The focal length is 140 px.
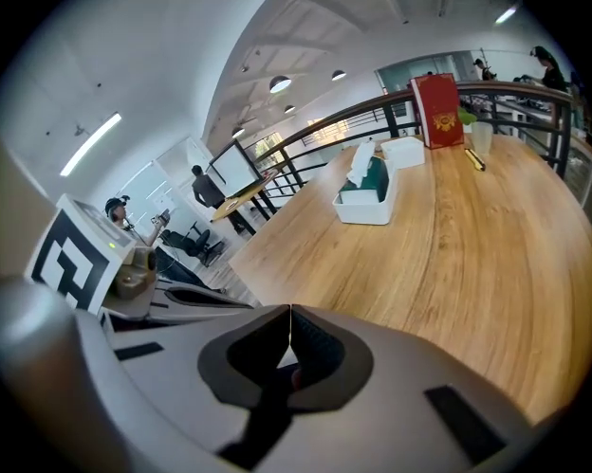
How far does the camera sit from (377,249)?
0.817ft

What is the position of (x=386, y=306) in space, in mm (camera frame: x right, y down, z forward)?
(131, 101, 175)

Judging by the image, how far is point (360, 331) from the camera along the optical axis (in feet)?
0.201

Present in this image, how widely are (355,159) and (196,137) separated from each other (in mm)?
3701

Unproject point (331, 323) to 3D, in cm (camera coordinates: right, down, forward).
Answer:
(1.9, 4.7, 7.0)

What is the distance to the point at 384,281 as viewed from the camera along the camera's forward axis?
7.95 inches

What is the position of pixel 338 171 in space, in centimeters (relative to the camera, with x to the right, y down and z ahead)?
(19.3, -30.0, 61.1)

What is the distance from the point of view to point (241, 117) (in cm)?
402.8

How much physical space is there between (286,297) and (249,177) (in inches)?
51.01

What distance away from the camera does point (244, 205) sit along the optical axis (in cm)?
356.3

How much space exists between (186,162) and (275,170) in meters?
2.622

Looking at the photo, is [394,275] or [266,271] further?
[266,271]

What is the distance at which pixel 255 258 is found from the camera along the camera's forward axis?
0.437 m

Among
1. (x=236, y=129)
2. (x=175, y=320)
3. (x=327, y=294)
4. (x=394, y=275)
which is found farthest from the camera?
(x=236, y=129)

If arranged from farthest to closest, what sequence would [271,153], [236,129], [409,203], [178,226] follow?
[236,129] → [178,226] → [271,153] → [409,203]

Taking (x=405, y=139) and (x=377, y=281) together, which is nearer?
(x=377, y=281)

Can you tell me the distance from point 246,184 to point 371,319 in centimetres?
146.2

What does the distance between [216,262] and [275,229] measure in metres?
2.559

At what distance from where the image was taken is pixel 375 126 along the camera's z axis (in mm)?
4162

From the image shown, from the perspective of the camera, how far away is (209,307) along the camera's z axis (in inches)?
4.16

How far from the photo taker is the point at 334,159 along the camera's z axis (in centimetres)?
76.4

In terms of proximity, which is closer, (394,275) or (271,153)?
(394,275)

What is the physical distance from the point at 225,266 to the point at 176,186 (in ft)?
6.933
